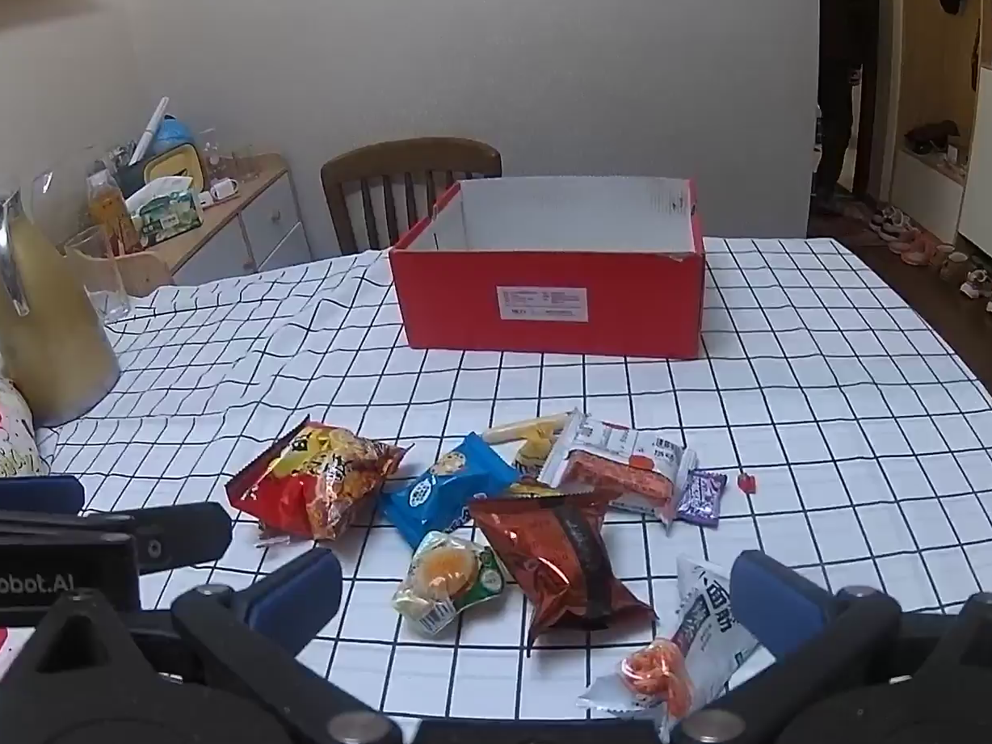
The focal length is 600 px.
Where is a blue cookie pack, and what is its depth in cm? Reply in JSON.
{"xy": [432, 503], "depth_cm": 39.3}
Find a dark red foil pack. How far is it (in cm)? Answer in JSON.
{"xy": [549, 543], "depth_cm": 32.4}
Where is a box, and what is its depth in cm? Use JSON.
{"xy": [594, 266], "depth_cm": 49.4}
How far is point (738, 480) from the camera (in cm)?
41.4
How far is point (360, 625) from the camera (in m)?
0.349
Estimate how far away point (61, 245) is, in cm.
76.9
